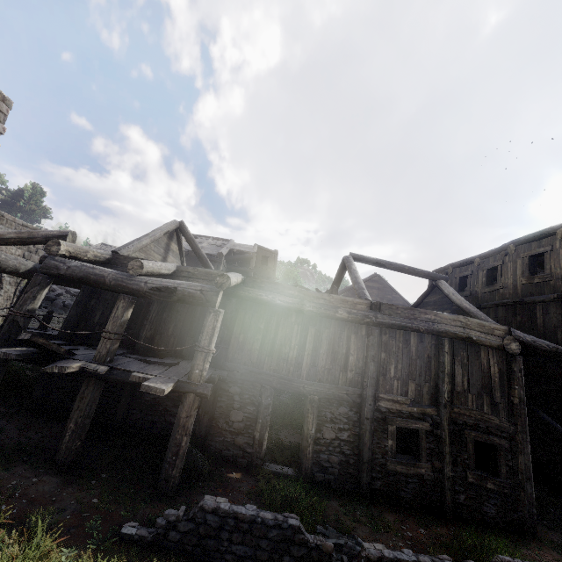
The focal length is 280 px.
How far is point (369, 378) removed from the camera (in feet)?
28.9

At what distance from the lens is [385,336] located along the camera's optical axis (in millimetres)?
9312

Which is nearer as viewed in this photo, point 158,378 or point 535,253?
point 158,378

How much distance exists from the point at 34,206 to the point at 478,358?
73160 millimetres

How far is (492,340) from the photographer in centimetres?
929

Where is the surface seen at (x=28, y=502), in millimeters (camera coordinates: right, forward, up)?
(-4489, 4996, -3942)

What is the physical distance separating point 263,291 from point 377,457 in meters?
6.08

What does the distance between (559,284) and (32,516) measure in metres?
16.4

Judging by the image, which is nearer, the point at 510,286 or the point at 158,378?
the point at 158,378

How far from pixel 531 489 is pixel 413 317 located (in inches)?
233

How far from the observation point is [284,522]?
4.93m

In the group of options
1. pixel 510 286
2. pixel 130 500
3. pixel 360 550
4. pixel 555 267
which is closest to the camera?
pixel 360 550

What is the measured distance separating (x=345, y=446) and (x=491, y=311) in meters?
10.5

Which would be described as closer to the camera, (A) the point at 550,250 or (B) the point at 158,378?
(B) the point at 158,378

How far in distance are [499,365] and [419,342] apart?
2.69m

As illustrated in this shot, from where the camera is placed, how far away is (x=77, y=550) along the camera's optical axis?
426 centimetres

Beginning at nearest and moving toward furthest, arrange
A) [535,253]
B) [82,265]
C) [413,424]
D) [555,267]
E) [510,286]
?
1. [82,265]
2. [413,424]
3. [555,267]
4. [535,253]
5. [510,286]

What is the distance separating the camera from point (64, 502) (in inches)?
205

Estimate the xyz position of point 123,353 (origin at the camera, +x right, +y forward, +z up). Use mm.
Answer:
(-4536, 8086, -2085)

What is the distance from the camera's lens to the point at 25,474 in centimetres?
567

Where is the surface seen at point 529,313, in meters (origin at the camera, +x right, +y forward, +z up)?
(10.35, 11.69, -1.37)

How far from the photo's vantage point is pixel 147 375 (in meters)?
6.46

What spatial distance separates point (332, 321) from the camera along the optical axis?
9367 mm
